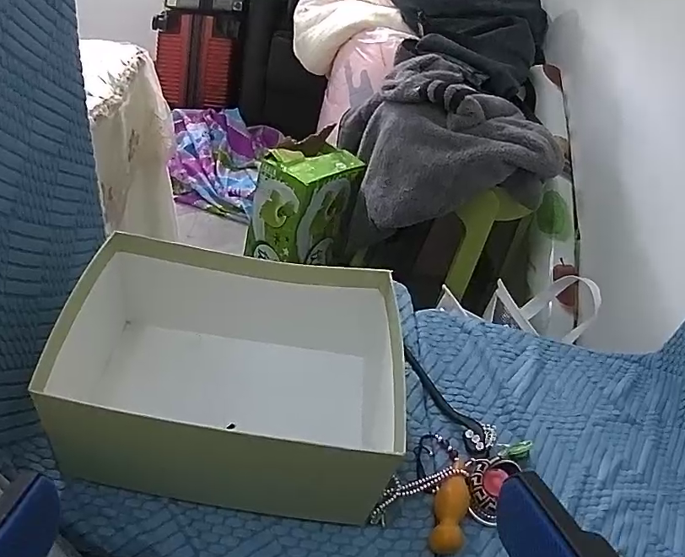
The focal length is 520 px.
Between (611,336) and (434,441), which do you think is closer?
(434,441)

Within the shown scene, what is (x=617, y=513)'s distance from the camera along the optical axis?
0.432m

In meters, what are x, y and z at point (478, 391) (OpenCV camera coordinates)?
(0.141, 0.112, 0.510)

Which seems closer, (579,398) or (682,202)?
(579,398)

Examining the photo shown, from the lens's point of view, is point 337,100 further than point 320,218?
Yes

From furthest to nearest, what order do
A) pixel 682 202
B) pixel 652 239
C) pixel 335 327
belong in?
pixel 652 239 → pixel 682 202 → pixel 335 327

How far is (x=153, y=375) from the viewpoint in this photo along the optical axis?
0.432 meters

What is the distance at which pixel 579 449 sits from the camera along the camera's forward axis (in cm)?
48.5

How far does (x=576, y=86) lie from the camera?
3.312 feet

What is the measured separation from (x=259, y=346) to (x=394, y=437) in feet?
0.675

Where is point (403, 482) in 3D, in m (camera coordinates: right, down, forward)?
(0.054, 0.167, 0.406)

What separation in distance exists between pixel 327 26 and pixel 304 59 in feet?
0.437

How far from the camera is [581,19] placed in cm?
98.2

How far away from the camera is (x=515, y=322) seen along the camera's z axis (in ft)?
2.777

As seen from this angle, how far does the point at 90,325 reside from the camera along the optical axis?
38.3 centimetres

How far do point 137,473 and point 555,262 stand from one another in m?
0.851

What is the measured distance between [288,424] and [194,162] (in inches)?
44.29

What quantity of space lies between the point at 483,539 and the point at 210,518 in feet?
0.730

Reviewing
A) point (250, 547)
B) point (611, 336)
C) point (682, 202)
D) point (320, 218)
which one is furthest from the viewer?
point (320, 218)

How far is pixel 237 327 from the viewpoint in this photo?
47.5 centimetres

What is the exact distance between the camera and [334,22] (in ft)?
3.801

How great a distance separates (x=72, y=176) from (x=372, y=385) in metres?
0.340

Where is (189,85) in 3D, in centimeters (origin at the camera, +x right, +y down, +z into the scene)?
(-48.3, -64.2, 157.2)
